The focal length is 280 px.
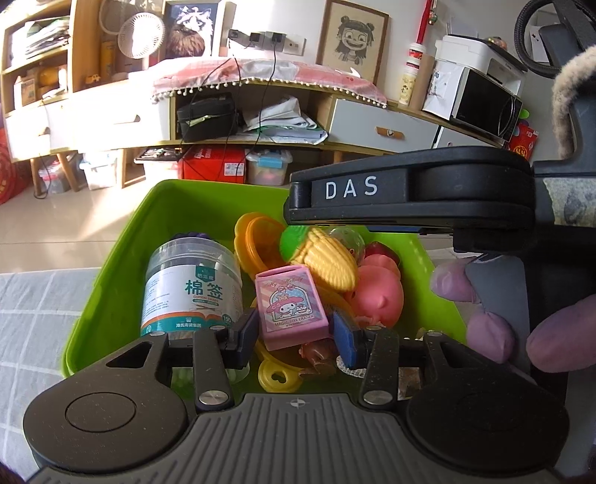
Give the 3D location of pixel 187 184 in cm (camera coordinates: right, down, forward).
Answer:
(-10.5, -6.4, 24.8)

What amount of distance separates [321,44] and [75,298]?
3.964ft

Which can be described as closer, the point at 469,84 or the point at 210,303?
the point at 210,303

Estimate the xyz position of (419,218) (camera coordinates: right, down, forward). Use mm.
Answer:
(32, -9, 68)

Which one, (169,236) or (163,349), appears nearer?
(163,349)

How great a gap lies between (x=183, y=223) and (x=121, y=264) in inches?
4.27

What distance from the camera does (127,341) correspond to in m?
0.17

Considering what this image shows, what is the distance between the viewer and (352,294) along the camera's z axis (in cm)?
20.0

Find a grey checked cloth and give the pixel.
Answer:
(34, 317)

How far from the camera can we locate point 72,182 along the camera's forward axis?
0.84 meters

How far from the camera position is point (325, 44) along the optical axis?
92.9 centimetres

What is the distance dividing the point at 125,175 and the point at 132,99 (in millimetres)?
327

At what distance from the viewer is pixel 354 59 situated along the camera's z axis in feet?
3.23

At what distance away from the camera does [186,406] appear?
58mm

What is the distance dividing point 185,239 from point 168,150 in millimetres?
888

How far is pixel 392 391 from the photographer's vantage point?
6.2cm

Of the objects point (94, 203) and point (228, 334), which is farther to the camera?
point (94, 203)

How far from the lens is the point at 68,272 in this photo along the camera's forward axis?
21.3 centimetres
